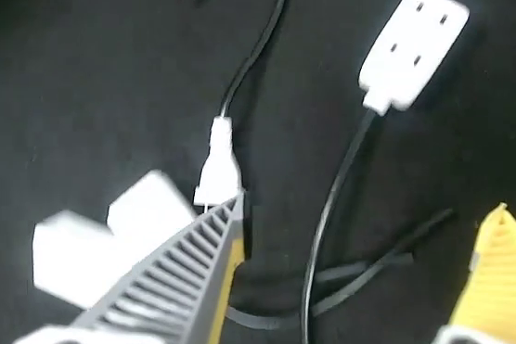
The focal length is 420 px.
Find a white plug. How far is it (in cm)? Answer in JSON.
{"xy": [417, 37], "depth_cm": 18.9}
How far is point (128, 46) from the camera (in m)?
0.232
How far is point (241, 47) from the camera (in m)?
0.221
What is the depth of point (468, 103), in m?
0.197
